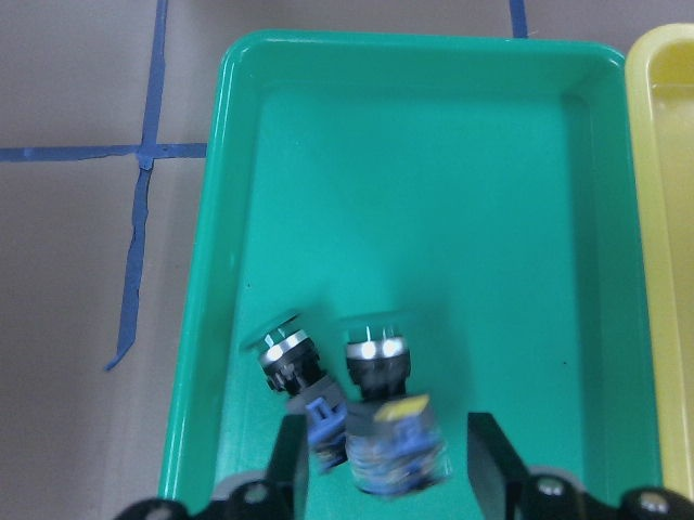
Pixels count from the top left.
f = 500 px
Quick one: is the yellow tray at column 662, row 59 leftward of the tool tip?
No.

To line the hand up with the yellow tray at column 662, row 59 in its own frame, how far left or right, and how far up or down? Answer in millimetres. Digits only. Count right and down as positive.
173, -161

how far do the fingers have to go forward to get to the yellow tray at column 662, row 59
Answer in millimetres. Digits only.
156

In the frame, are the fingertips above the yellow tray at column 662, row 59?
No.

